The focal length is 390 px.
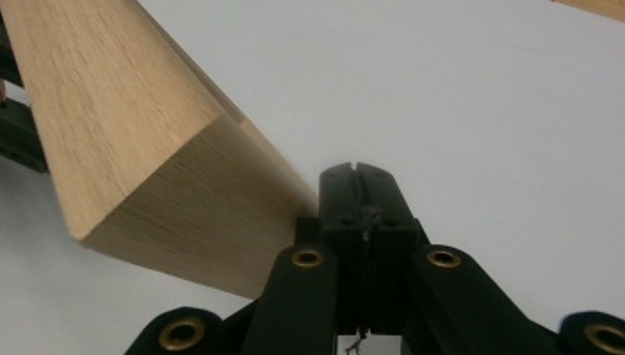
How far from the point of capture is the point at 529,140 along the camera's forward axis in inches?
8.51

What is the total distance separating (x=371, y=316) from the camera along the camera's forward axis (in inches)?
3.23

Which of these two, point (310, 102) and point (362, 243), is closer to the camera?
point (362, 243)

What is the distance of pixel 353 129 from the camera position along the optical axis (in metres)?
0.231

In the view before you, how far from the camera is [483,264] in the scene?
0.557 ft

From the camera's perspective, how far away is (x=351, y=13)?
31.9cm

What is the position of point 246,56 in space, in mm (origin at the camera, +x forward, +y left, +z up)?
(289, 49, 90)

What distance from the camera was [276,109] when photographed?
0.811 ft

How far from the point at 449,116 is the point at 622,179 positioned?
9.2 cm

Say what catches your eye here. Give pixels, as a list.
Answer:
- block [141,145]

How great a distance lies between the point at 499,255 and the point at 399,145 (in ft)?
0.261

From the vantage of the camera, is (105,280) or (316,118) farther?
(316,118)

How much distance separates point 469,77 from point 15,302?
0.917ft

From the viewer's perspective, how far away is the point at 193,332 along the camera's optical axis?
0.192 ft

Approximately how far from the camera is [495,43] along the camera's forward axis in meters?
0.278

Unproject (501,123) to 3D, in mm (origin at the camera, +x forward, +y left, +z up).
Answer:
(226, -111, 31)

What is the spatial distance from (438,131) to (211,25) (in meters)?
0.209

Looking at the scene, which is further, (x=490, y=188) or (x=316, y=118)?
(x=316, y=118)
